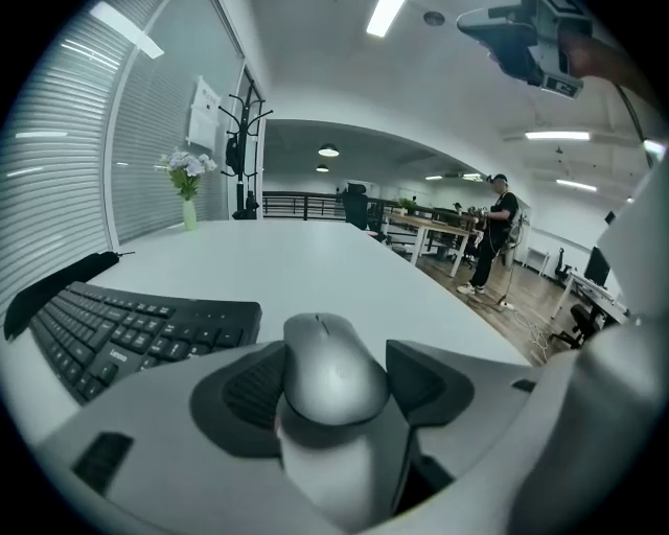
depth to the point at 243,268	292 millimeters
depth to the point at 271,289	236 millimeters
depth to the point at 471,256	2881 millimeters
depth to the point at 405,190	5584 millimeters
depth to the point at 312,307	210 millimeters
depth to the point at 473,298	1578 millimeters
